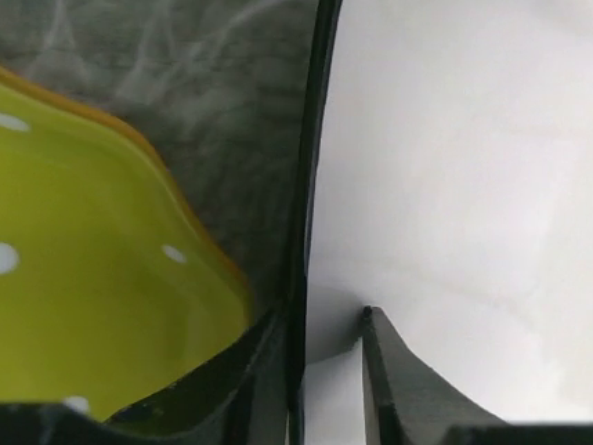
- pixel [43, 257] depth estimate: 12.8 cm
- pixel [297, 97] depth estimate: 16.7 cm
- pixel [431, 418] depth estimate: 7.2 cm
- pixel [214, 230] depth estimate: 17.1 cm
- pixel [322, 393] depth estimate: 17.8 cm
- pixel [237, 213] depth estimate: 17.2 cm
